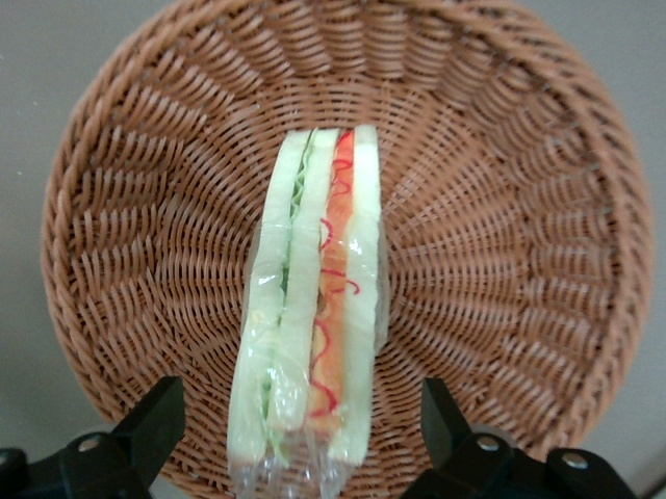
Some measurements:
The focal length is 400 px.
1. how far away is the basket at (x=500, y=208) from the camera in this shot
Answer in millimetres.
223 millimeters.
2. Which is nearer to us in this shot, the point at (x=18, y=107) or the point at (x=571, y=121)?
The point at (x=571, y=121).
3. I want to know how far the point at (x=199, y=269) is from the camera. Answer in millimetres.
240 millimeters.
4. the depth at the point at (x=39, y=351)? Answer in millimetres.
275 millimeters.
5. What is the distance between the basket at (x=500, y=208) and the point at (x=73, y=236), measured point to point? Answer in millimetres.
226 millimeters.
